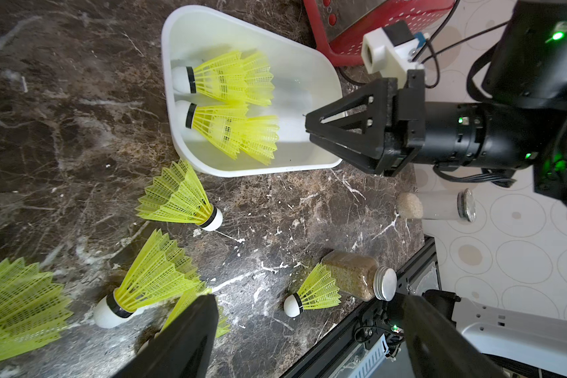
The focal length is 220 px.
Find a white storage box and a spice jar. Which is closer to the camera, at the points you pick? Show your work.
White storage box: at (203, 33), depth: about 24.2 cm
Spice jar: at (366, 279), depth: about 32.0 cm
Depths: 24.2 < 32.0
Closer: white storage box
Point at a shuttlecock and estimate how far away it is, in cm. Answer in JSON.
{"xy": [317, 294], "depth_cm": 32.2}
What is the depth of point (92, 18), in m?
0.21
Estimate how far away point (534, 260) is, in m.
0.55
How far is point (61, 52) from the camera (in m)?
0.20
